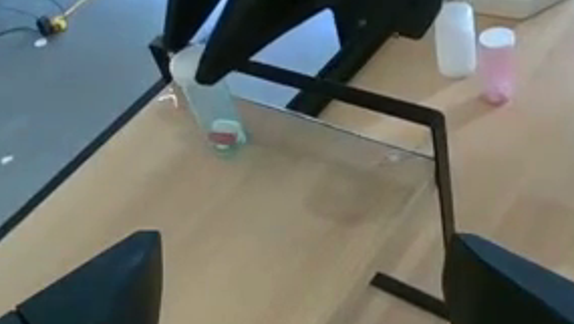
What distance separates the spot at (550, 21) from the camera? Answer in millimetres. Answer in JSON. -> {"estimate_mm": 629}
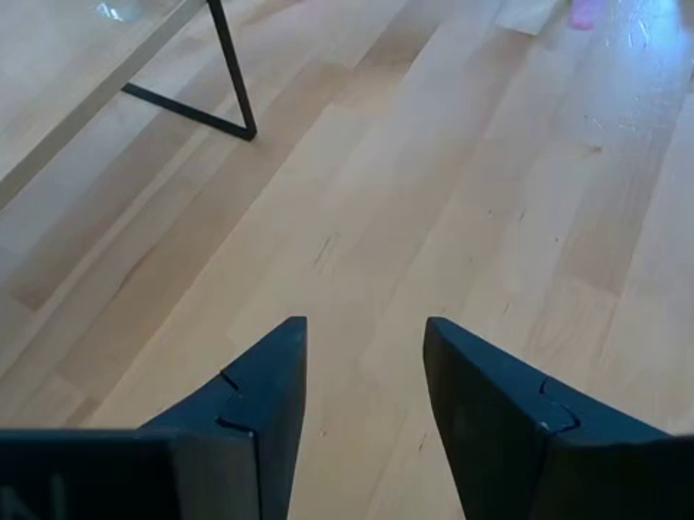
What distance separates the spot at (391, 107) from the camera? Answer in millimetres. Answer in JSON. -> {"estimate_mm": 437}
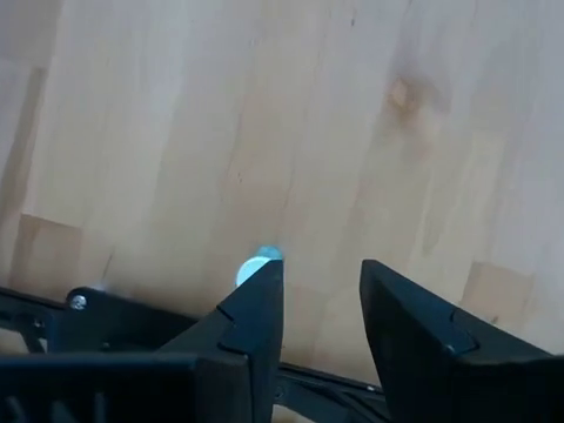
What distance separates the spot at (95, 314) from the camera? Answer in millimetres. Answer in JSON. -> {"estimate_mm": 261}
